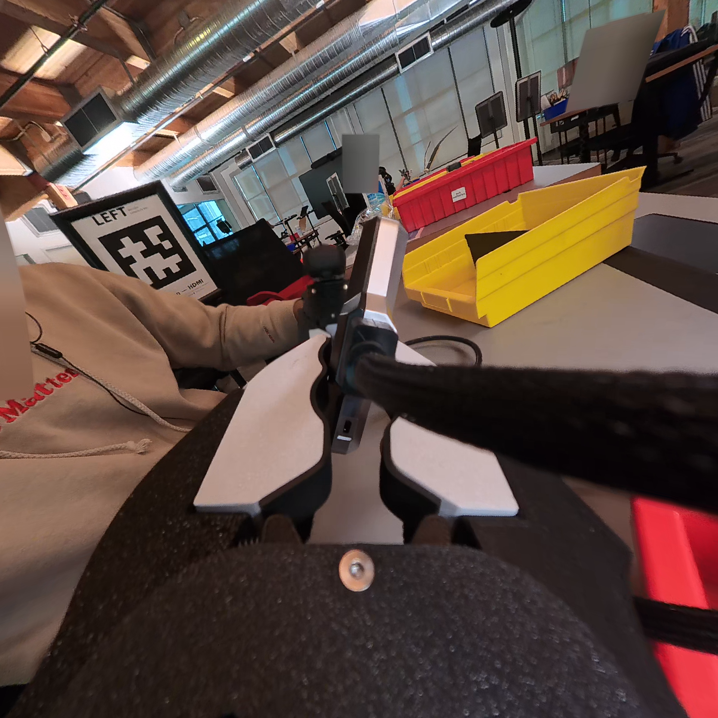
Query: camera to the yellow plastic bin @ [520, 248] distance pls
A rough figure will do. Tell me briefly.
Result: The yellow plastic bin @ [520, 248] sits 38 centimetres from the camera.
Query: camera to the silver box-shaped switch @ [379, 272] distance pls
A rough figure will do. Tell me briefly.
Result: The silver box-shaped switch @ [379, 272] sits 11 centimetres from the camera.
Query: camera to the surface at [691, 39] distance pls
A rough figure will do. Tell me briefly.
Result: The surface at [691, 39] sits 233 centimetres from the camera.
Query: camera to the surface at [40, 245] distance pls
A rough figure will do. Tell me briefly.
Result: The surface at [40, 245] sits 407 centimetres from the camera.
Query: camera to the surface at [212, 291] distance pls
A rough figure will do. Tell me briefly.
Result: The surface at [212, 291] sits 88 centimetres from the camera.
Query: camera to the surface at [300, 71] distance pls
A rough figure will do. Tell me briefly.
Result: The surface at [300, 71] sits 459 centimetres from the camera.
